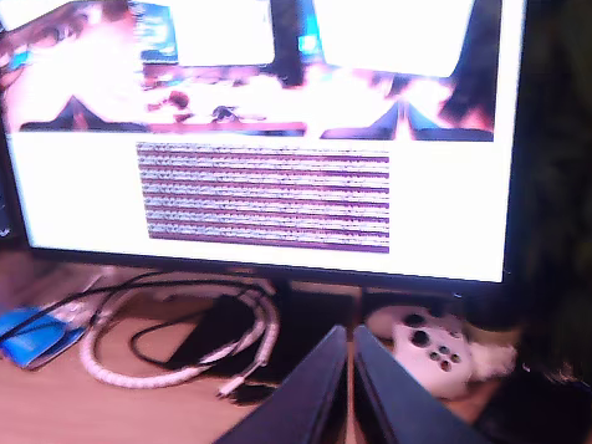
The image puts the spot at [330, 69] at a depth of 0.499 metres.
Along the camera's viewing axis, the spot at [350, 30] is 0.481 metres out.
Measured from the camera, the spot at [321, 229] is 0.559 metres away.
Between the spot at [321, 229] and the spot at [50, 132], the distance is 0.309 metres.
The distance from the camera to the spot at [128, 440] is 0.551 metres.
In this photo, of the spot at [129, 316] and the spot at [541, 297], the more distant one is the spot at [129, 316].
Measured in 3D, the distance from the spot at [330, 69] to the spot at [129, 316] is 0.442 metres.
The spot at [50, 132] sits 0.624 metres from the camera.
